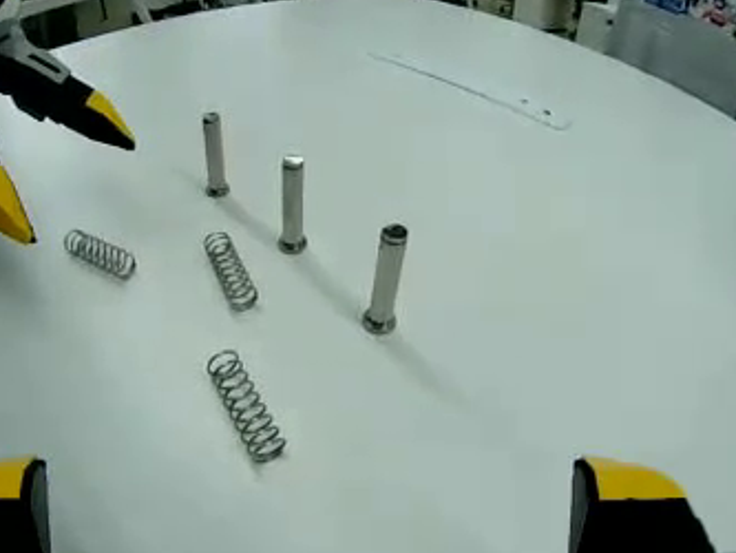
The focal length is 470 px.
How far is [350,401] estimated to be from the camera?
0.204 metres

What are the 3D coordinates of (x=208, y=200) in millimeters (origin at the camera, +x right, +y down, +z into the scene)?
(-110, -53, 306)

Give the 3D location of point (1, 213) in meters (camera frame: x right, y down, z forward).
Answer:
(-0.173, -0.028, 0.170)

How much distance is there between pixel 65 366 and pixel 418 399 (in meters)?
0.172

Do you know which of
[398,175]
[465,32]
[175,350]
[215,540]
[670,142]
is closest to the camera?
[215,540]

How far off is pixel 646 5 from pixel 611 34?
156mm

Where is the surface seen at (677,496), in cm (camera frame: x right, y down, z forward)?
(6.9, 4.8, 7.7)

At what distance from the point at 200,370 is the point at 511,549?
0.522 ft

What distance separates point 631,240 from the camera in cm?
32.7

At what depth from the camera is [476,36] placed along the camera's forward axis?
780mm

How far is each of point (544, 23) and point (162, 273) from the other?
536.9 centimetres

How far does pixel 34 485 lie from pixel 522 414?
197 mm

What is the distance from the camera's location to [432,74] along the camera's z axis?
56.0cm

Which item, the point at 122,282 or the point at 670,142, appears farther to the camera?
the point at 670,142

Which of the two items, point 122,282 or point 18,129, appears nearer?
point 122,282

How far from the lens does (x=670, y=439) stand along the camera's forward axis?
0.648 ft

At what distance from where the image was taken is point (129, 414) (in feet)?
0.596

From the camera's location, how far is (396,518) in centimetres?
16.6

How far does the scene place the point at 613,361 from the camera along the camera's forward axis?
9.26 inches

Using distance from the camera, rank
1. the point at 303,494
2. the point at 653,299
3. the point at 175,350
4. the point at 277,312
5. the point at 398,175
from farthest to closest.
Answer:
the point at 398,175
the point at 653,299
the point at 277,312
the point at 175,350
the point at 303,494

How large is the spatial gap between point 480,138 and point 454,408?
299 mm

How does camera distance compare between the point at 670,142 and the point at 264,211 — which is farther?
the point at 670,142

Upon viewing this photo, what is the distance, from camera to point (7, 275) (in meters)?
0.228
